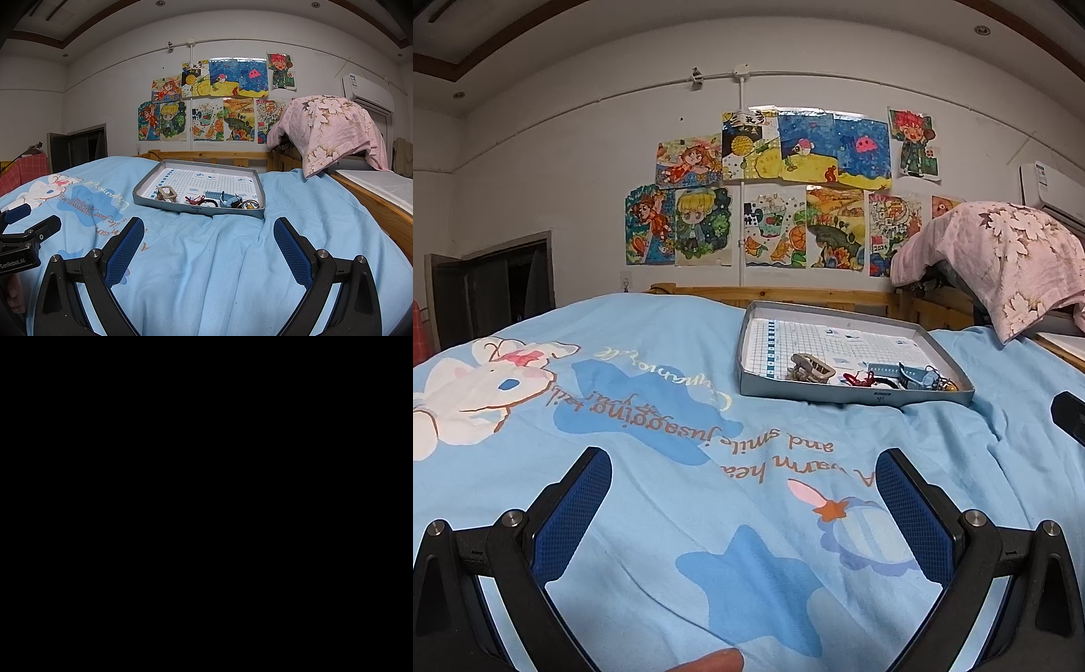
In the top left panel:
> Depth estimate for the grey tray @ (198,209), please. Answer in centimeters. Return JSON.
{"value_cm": 37.3}
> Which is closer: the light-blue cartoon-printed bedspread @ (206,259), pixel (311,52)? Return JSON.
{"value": "light-blue cartoon-printed bedspread @ (206,259)"}
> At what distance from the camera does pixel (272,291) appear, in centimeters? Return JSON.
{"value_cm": 14.8}
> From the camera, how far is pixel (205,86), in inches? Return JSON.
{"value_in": 50.0}
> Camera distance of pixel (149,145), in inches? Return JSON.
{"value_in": 57.7}
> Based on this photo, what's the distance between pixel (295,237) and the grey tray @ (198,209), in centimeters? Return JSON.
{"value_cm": 31.2}
